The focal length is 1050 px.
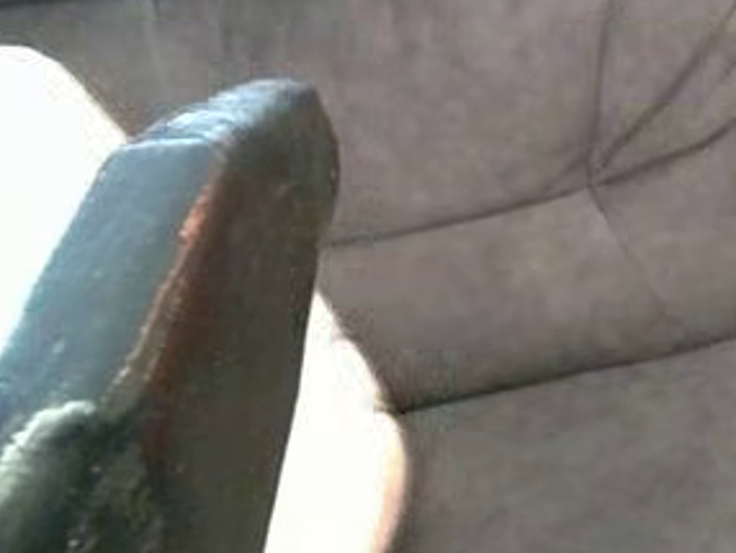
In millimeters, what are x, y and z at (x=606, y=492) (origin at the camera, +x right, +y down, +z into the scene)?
(136, 123, 600)

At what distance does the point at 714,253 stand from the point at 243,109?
660 millimetres

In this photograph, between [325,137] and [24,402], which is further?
[325,137]

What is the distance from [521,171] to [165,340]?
63.9cm

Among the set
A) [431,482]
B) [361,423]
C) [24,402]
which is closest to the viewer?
[24,402]

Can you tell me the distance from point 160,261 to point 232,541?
0.022 meters

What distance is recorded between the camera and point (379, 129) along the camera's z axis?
0.687 metres

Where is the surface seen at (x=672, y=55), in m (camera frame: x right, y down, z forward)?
(0.207, -0.151, 0.677)

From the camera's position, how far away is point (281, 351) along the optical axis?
83 mm

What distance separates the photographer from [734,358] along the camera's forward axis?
2.254 feet

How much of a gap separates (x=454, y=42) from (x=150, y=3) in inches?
8.04

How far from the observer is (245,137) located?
79 millimetres

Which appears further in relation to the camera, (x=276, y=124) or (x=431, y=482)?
(x=431, y=482)

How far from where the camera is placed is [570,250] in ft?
2.283

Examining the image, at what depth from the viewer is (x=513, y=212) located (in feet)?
2.278

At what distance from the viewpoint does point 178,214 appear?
2.79 inches

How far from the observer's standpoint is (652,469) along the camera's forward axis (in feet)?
1.991

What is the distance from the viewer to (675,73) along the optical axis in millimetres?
679

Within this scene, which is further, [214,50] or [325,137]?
[214,50]

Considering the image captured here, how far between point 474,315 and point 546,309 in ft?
0.160

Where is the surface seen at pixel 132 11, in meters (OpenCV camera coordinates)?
(-0.156, -0.178, 0.705)

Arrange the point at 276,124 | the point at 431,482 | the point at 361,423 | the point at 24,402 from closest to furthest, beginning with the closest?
1. the point at 24,402
2. the point at 276,124
3. the point at 361,423
4. the point at 431,482

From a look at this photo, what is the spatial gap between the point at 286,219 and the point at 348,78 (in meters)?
0.615
